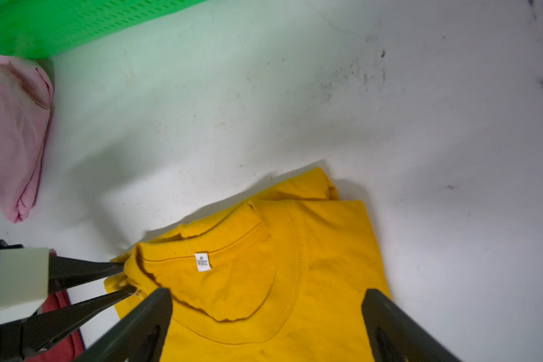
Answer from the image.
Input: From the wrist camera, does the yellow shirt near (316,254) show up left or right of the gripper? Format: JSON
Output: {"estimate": "right"}
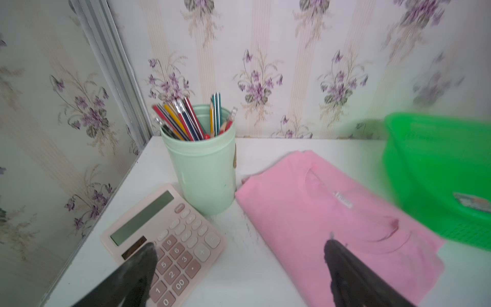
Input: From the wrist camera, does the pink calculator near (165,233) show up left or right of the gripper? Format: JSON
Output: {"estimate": "left"}
